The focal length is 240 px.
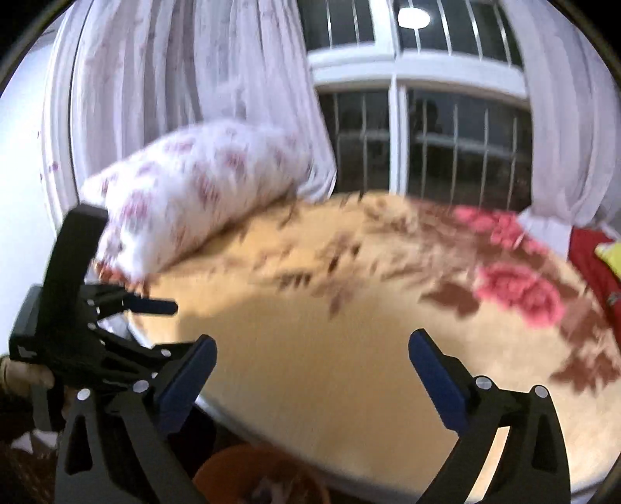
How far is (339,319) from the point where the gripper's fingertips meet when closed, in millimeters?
162

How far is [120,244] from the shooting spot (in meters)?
0.337

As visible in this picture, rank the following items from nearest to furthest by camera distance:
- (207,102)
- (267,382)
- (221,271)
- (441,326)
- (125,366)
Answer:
(125,366)
(267,382)
(441,326)
(221,271)
(207,102)

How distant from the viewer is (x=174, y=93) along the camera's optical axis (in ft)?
2.139

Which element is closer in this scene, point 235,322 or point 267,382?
point 267,382

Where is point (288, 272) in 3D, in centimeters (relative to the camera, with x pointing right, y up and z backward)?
(-4.1, -0.5, -40.4)

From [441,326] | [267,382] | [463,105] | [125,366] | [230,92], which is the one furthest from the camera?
[230,92]

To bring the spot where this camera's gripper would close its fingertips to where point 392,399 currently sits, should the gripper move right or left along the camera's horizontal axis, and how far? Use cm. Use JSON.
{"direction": "right", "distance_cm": 6.8}

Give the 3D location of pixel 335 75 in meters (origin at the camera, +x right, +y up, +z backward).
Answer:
(0.066, 0.569, -0.529)

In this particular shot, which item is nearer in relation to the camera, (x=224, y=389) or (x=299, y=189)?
(x=224, y=389)

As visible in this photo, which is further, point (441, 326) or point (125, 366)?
point (441, 326)

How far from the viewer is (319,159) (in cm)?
73.1

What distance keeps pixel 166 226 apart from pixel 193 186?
0.102m

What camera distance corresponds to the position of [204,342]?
9.7 cm

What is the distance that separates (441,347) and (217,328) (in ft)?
0.888

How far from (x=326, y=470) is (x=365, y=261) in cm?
33.4

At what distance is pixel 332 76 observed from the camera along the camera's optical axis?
53.5 centimetres

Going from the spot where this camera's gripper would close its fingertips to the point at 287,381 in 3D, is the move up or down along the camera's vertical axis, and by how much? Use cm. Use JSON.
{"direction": "down", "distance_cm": 6.9}

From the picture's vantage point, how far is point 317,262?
0.423 m

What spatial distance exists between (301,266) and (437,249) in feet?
0.922

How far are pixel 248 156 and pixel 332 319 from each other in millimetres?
457

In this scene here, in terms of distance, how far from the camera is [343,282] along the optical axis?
378 millimetres

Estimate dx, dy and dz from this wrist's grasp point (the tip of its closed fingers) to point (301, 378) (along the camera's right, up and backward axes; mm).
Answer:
(-12, -66, -78)

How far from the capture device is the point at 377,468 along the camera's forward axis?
13.5cm

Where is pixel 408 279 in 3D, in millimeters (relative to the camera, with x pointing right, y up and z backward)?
(156, -16, -370)

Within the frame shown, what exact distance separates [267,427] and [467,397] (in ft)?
0.630

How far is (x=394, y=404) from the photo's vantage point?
17.3 centimetres
